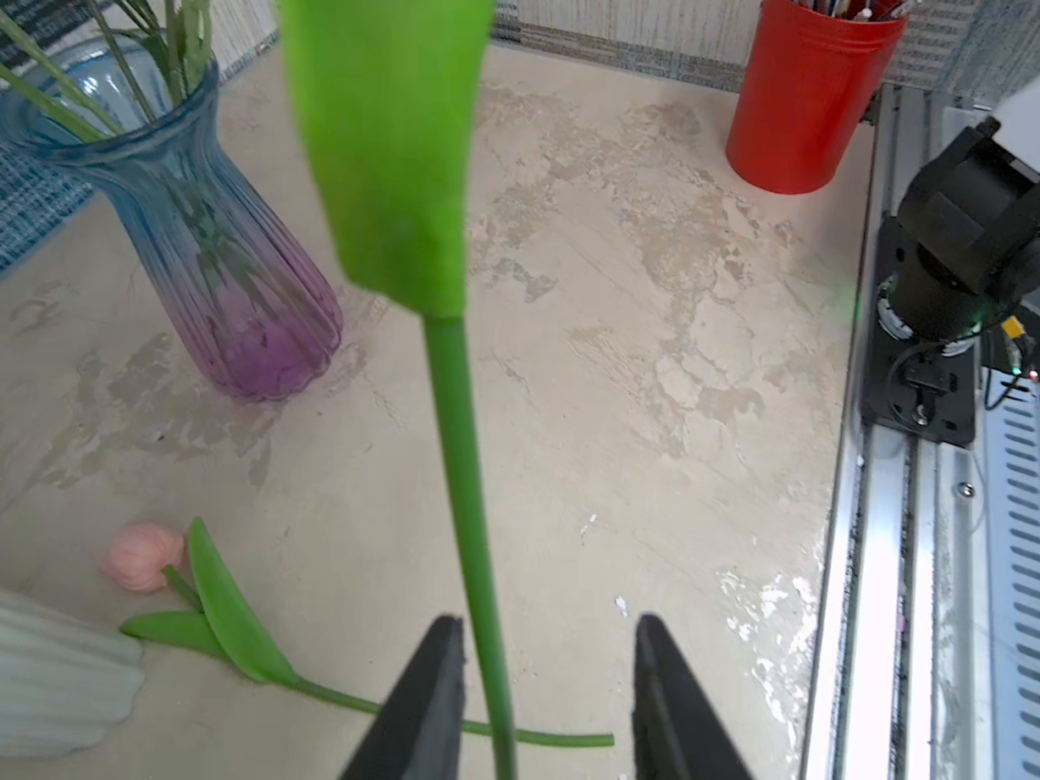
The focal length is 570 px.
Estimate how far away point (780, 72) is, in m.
0.471
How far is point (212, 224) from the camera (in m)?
0.324
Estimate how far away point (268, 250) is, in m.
0.364
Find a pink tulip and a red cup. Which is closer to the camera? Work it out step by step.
Pink tulip: pixel (147, 544), depth ≈ 34.3 cm
Red cup: pixel (819, 58), depth ≈ 44.7 cm
Depths: 34.3 < 44.7
Closer to the camera: pink tulip
